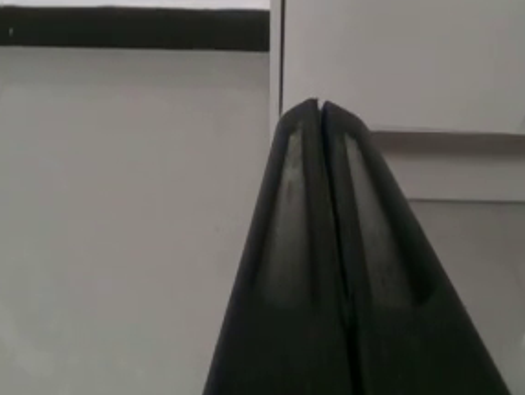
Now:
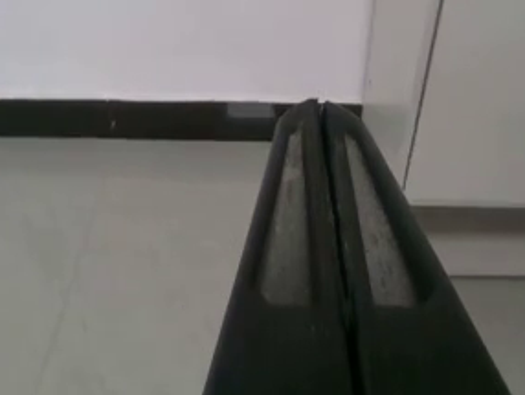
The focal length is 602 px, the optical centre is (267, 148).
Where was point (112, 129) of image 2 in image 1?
[7, 36]
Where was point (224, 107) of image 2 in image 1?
[128, 13]
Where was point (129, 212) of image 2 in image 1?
[18, 126]
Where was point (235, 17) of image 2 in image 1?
out of view
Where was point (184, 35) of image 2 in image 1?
out of view
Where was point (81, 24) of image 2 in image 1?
out of view
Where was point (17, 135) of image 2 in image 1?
out of view
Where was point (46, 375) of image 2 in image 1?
out of view
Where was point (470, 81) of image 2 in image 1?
out of view
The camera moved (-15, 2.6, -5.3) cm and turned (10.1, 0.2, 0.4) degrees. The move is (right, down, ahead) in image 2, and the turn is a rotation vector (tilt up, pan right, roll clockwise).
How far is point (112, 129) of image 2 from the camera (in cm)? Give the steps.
In image 1: (7, 36)
Lens distortion: small
Without the rotation = (7, 36) rotated by (-10.1, -0.2, -0.4) degrees = (8, 145)
Parallax in x = 8 - 112 = -104 px
Pixels from centre = 8 - 267 = -259 px
Depth = (focal length × move right - pixels from centre × move ahead) / parallax = (602 × (-15) - (-259) × (-5.3)) / (-104) = (-9030 - 1372.7) / (-104) = -10402.7 / (-104) = 100.0 cm
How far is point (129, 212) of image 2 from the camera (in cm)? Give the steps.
In image 1: (18, 126)
Lens distortion: small
Without the rotation = (18, 126) rotated by (-10.1, -0.2, -0.4) degrees = (13, 235)
Parallax in x = 13 - 129 = -116 px
Pixels from centre = 13 - 267 = -254 px
Depth = (focal length × move right - pixels from centre × move ahead) / parallax = (602 × (-15) - (-254) × (-5.3)) / (-116) = (-9030 - 1346.2) / (-116) = -10376.2 / (-116) = 89.5 cm
